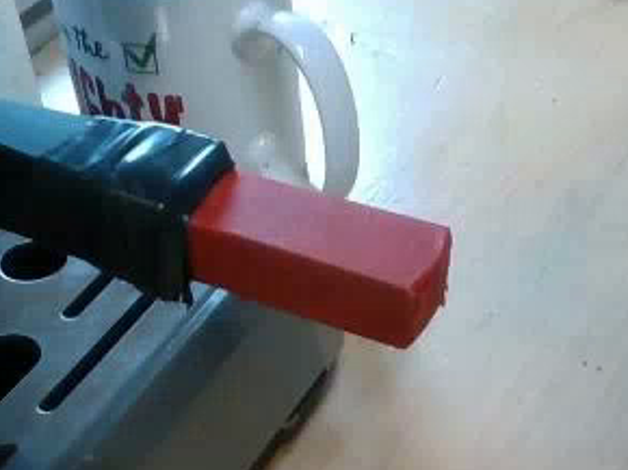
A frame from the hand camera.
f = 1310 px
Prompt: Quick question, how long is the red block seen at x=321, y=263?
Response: 4.9 centimetres

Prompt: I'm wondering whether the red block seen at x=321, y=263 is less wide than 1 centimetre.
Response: no

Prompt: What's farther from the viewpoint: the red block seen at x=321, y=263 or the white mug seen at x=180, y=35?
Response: the white mug

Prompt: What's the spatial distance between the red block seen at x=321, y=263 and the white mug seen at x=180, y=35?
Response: 22.9 centimetres

